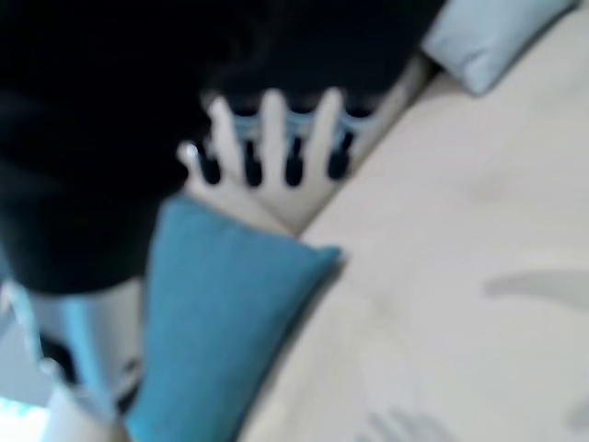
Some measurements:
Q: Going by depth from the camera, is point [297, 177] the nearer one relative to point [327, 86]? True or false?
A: False.
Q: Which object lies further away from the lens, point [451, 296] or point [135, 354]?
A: Point [451, 296].
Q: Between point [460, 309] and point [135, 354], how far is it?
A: ~29.6 centimeters.
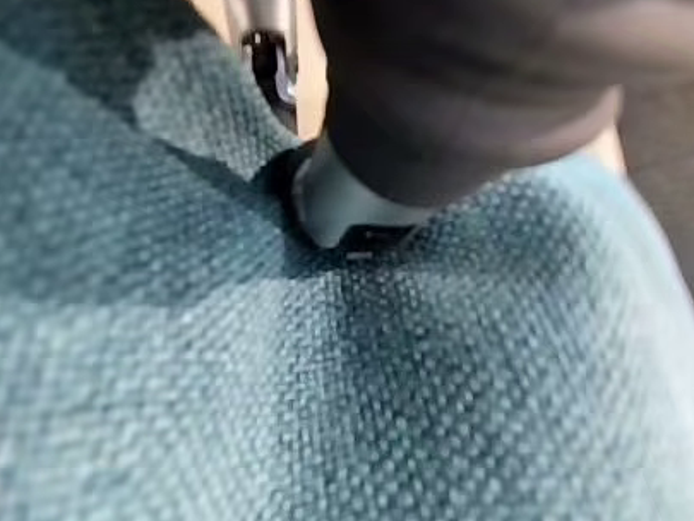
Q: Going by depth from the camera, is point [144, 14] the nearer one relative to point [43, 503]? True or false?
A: False.
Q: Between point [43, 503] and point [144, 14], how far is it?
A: ~8.7 centimeters.
